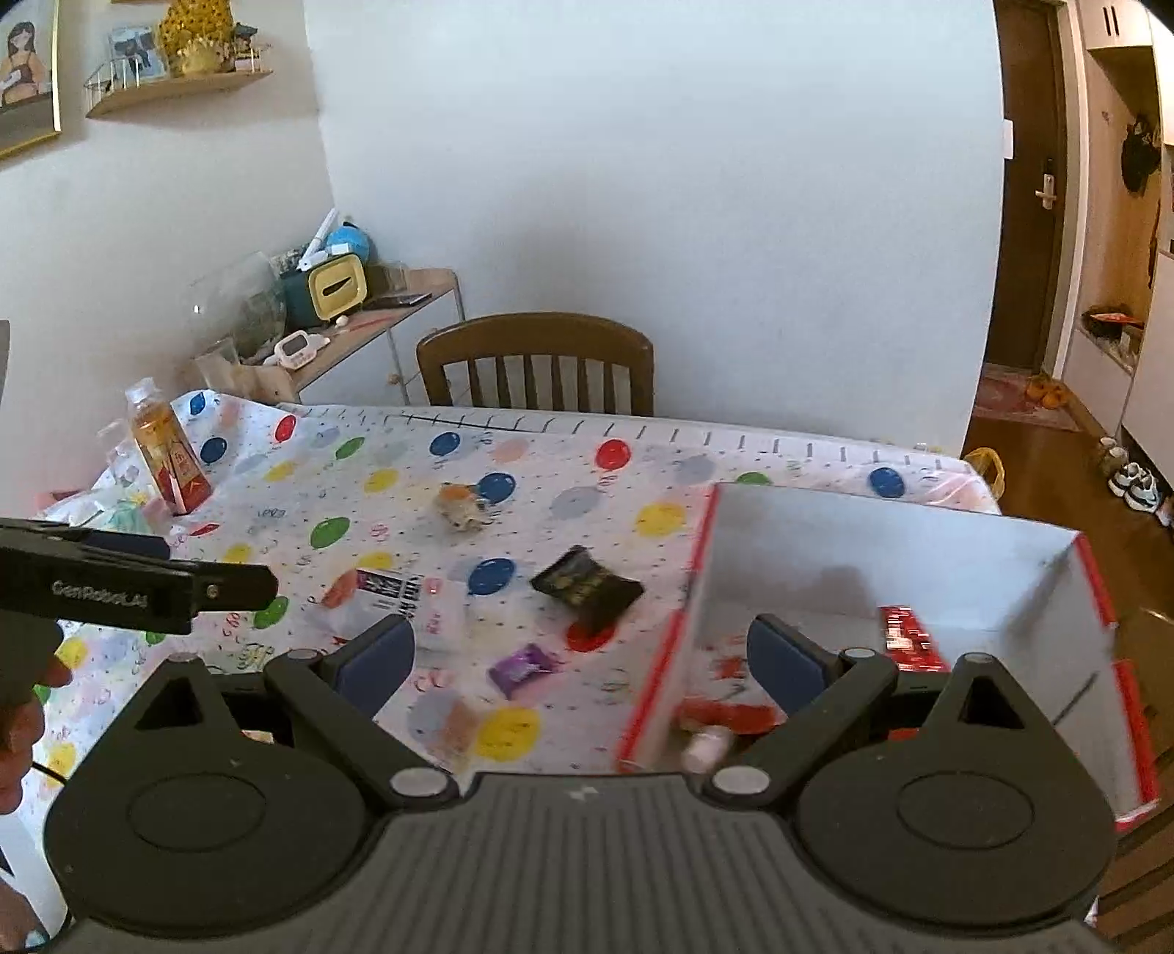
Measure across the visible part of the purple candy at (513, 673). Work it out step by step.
True size ≈ 4.5 cm
Edge pixels: (495, 686), (546, 652)
Apparent size = √((546 − 495)² + (686 − 652)²) = 61 px
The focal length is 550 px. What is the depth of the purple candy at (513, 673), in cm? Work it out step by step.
Distance from the camera = focal length × true size / apparent size = 550 × 4.5 / 61 = 40.6 cm
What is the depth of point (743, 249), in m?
1.056
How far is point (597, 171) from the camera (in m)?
1.046
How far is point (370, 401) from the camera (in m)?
1.041
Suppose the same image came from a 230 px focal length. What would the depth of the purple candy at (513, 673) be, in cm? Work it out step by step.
Distance from the camera = focal length × true size / apparent size = 230 × 4.5 / 61 = 17.0 cm
